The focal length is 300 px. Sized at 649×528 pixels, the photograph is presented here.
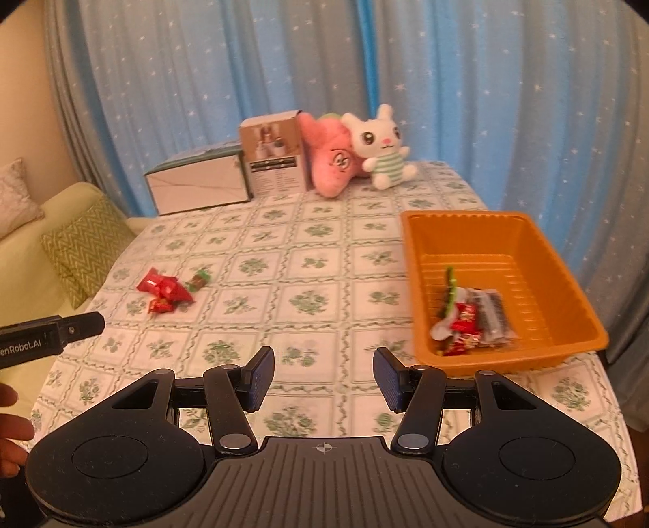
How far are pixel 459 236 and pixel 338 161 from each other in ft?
1.12

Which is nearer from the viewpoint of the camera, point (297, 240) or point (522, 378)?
point (522, 378)

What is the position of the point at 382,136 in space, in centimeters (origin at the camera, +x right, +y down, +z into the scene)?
(12.8, -30.7, 59.2)

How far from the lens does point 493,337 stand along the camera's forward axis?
29.7 cm

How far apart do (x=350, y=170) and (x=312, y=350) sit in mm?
466

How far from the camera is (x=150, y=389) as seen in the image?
0.251ft

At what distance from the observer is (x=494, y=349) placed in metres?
0.30

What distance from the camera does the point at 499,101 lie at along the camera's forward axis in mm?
650

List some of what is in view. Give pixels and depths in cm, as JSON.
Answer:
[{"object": "orange tray", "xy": [568, 293], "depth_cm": 27.6}]

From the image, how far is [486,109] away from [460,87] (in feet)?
0.32

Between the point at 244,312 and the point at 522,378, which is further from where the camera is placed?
the point at 244,312

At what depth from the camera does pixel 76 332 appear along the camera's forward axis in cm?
17.3

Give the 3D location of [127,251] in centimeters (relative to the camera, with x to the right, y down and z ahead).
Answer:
(-45.9, -7.0, 60.8)

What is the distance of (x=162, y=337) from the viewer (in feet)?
1.29

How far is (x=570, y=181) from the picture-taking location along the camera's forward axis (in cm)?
70.2

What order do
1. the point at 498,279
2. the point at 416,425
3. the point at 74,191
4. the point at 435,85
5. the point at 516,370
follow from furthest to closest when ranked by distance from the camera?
the point at 74,191
the point at 435,85
the point at 498,279
the point at 516,370
the point at 416,425

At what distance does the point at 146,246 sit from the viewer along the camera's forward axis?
0.61 metres

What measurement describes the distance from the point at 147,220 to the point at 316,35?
3.456ft
